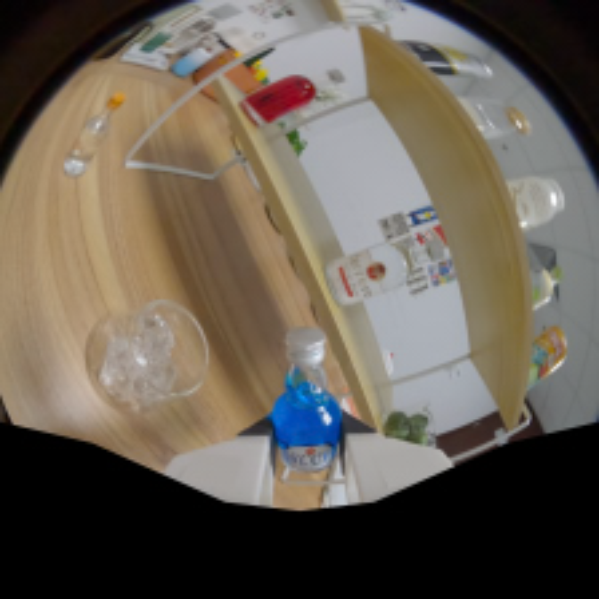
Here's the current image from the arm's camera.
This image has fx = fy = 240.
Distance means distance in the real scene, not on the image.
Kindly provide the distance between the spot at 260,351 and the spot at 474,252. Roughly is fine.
Roughly 322 mm
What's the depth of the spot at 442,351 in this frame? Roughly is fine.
Roughly 1939 mm
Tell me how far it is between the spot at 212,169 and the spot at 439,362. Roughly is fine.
Roughly 2400 mm
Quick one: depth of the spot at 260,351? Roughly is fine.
Roughly 347 mm
